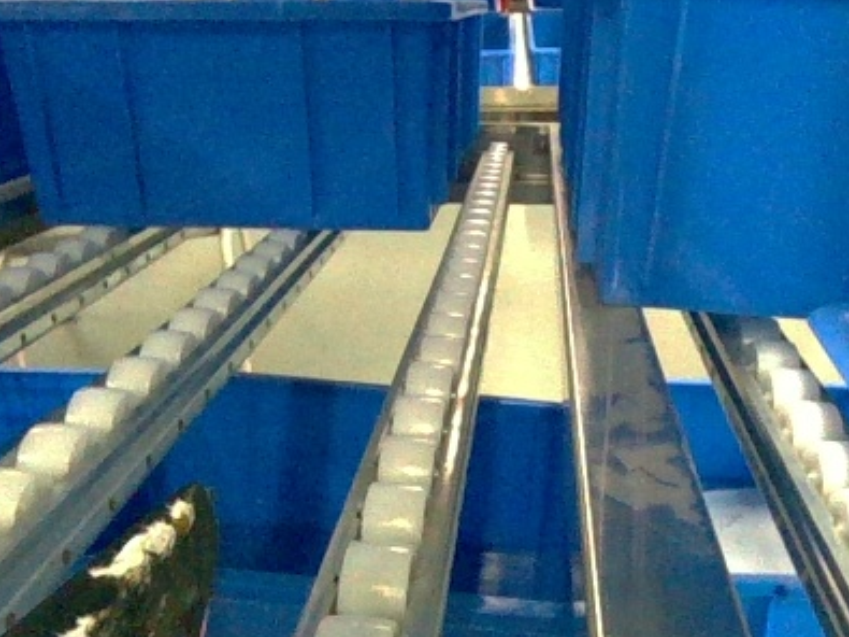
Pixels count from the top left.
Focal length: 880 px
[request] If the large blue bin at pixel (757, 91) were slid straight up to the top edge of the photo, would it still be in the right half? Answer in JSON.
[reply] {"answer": "yes"}
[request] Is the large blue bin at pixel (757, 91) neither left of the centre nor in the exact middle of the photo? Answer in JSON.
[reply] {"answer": "yes"}
